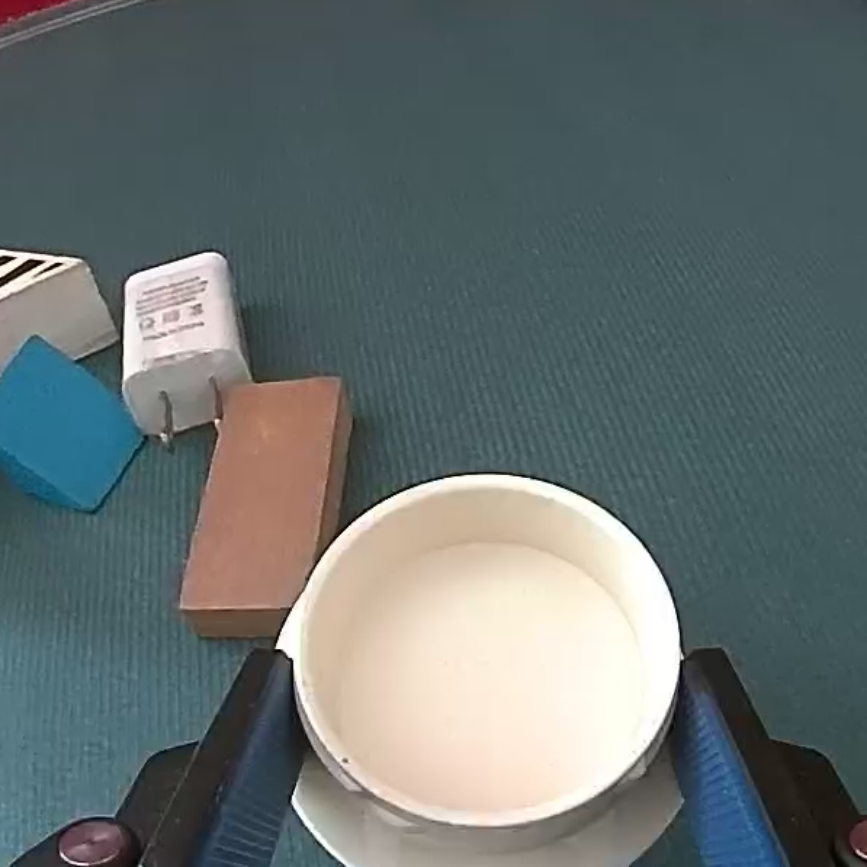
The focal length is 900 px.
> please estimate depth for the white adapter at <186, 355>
Approximately 199 mm
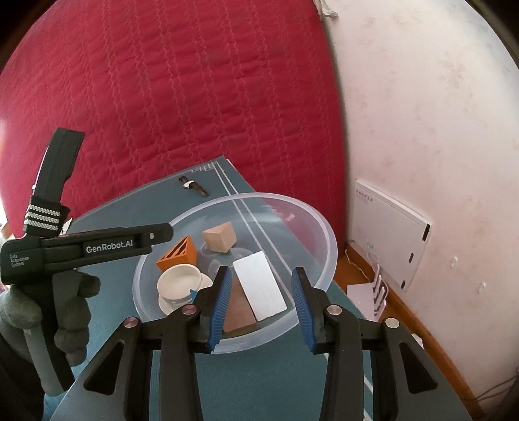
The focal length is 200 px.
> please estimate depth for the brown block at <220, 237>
Approximately 229 mm
